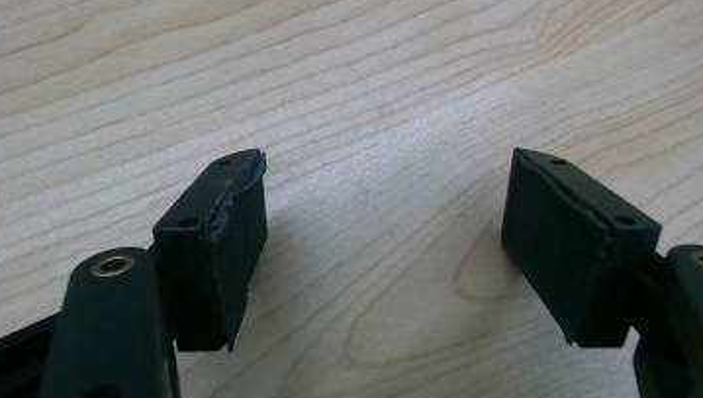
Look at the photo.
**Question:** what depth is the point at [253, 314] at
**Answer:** about 99 millimetres

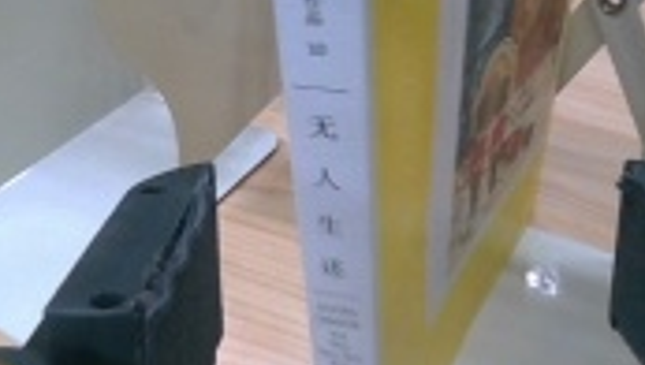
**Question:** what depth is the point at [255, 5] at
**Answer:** about 317 millimetres

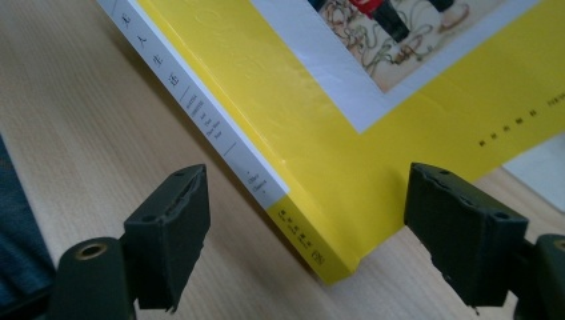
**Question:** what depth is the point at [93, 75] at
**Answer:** about 183 millimetres

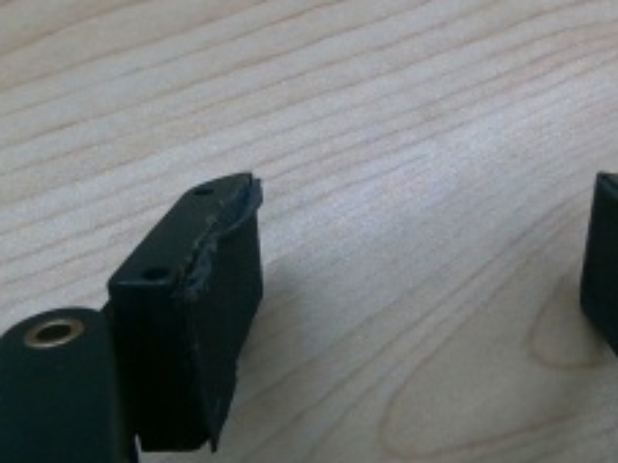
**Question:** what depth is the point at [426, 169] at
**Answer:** about 117 millimetres

